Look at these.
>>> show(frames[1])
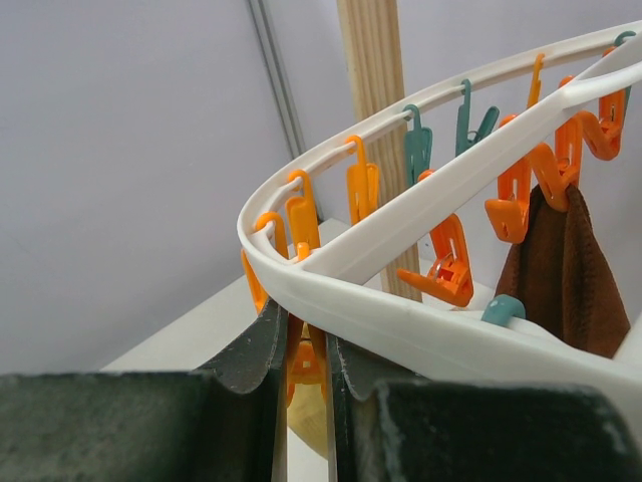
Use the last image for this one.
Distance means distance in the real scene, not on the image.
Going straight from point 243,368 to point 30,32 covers 717 mm.
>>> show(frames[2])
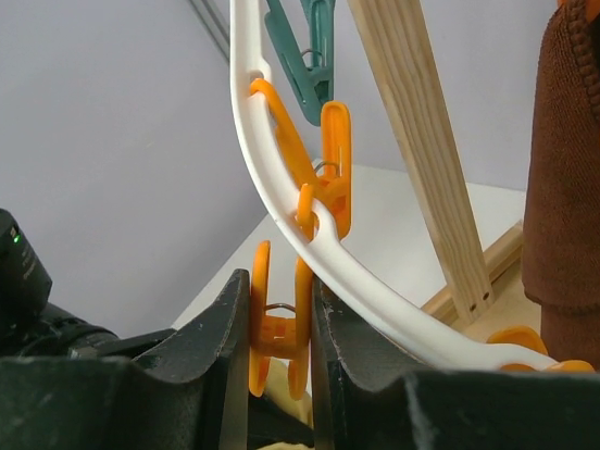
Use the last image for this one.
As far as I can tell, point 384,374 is 67 mm from the camera.
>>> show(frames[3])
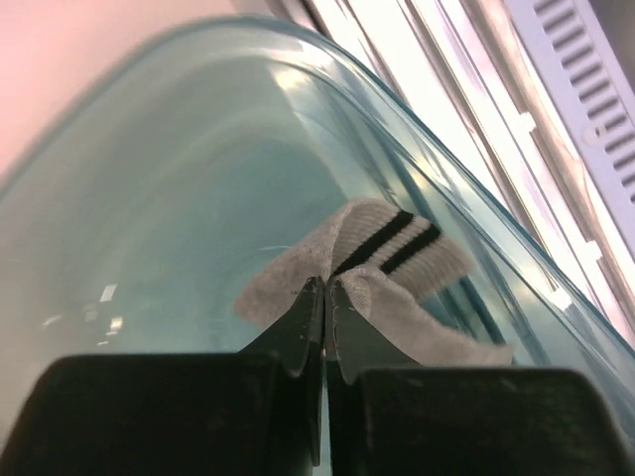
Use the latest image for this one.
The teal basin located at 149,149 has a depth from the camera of 237 mm.
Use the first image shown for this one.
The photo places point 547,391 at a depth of 35 mm.
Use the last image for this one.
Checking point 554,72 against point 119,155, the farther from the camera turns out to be point 119,155.
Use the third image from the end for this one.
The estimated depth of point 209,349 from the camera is 714 mm.
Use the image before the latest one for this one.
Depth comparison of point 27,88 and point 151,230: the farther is point 151,230.
